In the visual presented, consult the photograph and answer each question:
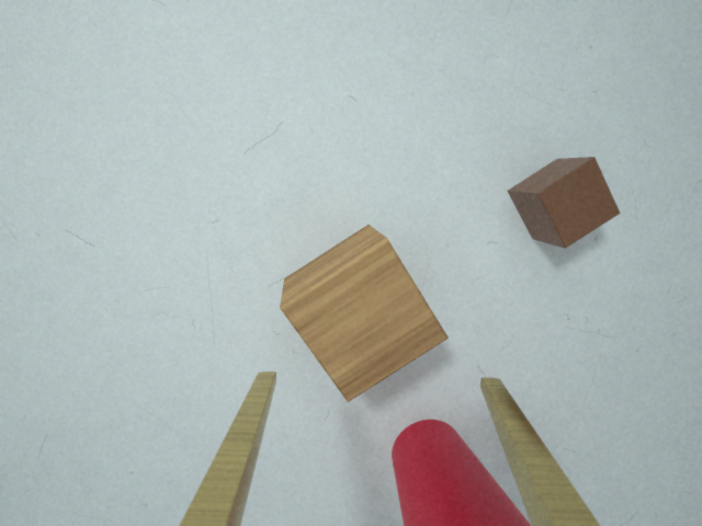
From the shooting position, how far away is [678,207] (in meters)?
0.26

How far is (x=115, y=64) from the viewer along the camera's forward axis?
0.21 m

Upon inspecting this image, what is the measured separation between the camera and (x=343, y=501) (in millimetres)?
276

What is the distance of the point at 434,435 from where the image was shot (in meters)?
0.25

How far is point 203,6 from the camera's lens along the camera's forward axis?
0.21 m

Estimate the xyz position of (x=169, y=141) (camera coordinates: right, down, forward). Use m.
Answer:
(-0.094, -0.062, 0.220)

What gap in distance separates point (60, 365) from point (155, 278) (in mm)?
73

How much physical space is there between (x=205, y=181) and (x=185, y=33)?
0.07 meters

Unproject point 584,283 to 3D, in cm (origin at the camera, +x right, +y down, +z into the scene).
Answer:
(14.4, 1.3, 26.4)

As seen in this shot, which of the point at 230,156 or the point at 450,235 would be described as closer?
the point at 230,156

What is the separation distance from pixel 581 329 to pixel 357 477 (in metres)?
0.17

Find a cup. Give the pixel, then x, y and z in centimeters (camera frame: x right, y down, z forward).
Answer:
(446,481), at (4.7, 10.8, 21.0)

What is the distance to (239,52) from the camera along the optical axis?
0.21 metres

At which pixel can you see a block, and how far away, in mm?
[360,312], 191 mm

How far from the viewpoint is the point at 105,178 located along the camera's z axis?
0.721ft

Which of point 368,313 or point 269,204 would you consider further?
point 269,204

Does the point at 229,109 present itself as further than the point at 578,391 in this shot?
No

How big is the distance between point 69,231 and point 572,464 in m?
0.34

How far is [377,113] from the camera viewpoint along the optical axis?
229 mm
